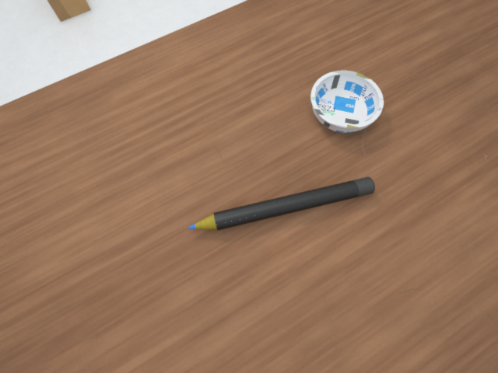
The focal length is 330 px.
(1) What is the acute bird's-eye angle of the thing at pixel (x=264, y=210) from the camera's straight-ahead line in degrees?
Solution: 79 deg
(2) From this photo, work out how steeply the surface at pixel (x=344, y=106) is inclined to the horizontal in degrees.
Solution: 0 deg
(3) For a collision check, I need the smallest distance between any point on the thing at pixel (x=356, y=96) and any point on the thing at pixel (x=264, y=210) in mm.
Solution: 42 mm
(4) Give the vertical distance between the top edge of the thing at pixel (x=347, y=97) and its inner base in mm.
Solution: 15 mm
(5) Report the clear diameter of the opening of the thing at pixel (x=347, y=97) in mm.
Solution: 56 mm
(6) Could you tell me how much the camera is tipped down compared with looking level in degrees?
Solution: 66 deg
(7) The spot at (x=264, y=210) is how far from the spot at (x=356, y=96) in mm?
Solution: 147 mm
